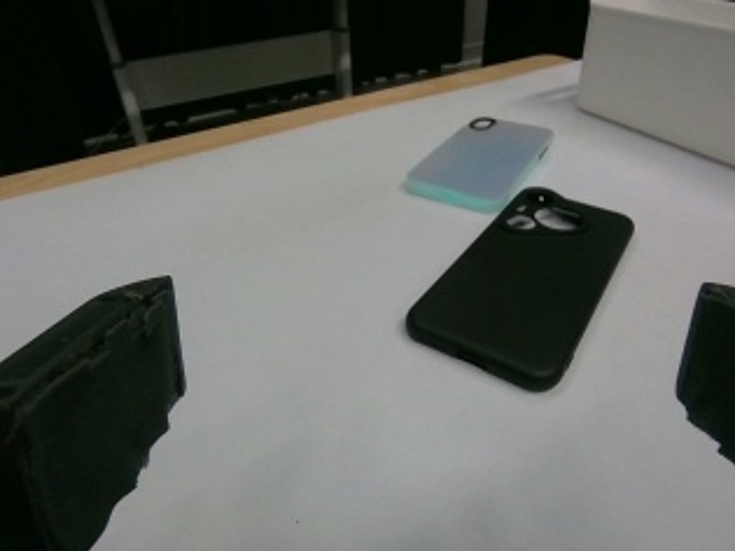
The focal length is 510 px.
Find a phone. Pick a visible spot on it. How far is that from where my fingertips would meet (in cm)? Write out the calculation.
Where the fingertips would meet: at (429, 309), depth ≈ 11.2 cm
Phone: at (505, 309), depth ≈ 24.8 cm
Ahead = object depth − fingertip depth = 24.8 − 11.2 = 13.6 cm
Right of the fingertips ≈ 5.0 cm
Down from the fingertips ≈ 0.8 cm
Distance = √(ahead² + right² + down²) = √(13.6² + 5.0² + 0.8²) = 14.5 cm
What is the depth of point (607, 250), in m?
0.289
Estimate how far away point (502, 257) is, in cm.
28.2
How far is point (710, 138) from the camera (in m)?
0.395
